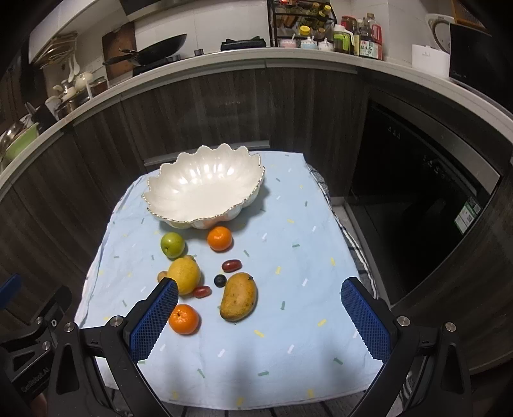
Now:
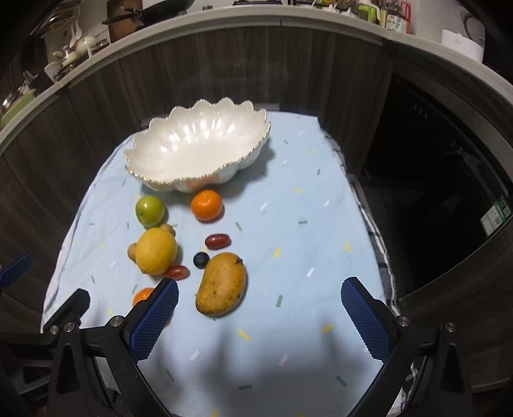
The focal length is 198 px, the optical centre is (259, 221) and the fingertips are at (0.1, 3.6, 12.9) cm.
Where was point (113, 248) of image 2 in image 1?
[140, 276]
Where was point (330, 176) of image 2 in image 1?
[316, 206]
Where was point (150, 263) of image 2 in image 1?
[182, 285]
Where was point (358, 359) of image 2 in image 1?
[349, 344]
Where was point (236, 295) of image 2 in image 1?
[251, 302]
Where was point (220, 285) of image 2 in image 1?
[239, 296]
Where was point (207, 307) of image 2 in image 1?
[230, 313]
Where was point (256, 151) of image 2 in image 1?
[255, 192]
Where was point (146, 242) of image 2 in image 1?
[177, 269]
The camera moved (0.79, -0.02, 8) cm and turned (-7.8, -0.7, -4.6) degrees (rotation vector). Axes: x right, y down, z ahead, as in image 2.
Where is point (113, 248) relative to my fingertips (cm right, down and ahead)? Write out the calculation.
Match in image 1: (140, 276)
Lens distortion: too large to triangulate
Depth by eye ≈ 25.3 cm
Right of the camera ≈ -23.6 cm
Down from the camera ≈ 4.4 cm
Offset = (right, down, depth) − fingertips = (-23.6, 4.4, 25.3) − (0.1, 3.6, 12.9) = (-23.7, 0.8, 12.4) cm
Would closing now pinch that exact spot? no
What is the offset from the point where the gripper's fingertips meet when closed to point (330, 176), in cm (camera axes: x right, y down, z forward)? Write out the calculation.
Match in image 1: (316, 206)
Lens distortion: small
With the camera's turn undone = (316, 206) rotated by (7.8, 0.7, 4.6) degrees = (322, 183)
Shift in x = 322 − 330 = -8 px, too small to triangulate
Depth by eye ≈ 31.7 cm
Right of the camera ≈ 12.1 cm
Down from the camera ≈ -7.7 cm
Offset = (right, down, depth) − fingertips = (12.1, -7.7, 31.7) − (0.1, 3.6, 12.9) = (12.0, -11.3, 18.8) cm
Would closing now pinch that exact spot? no
